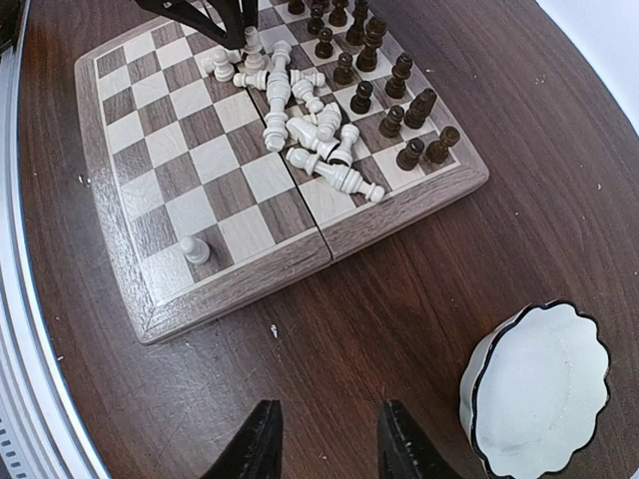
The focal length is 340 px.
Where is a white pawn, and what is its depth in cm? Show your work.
Location: (194, 248)
Opposite edges: (179, 242), (208, 257)
Apparent size = sqrt((208 - 179)^2 + (257 - 242)^2) = 33 px
Actual size ≈ 2.1 cm
Distance from the camera = focal length * actual size / apparent size = 340 * 2.1 / 33 = 21.6 cm
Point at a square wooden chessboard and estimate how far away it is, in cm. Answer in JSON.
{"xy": [181, 165], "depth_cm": 22.5}
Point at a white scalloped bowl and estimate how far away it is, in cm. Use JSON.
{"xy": [533, 391], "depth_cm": 21.9}
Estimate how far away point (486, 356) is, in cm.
19.1
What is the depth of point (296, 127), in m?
0.22
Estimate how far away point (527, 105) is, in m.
0.30
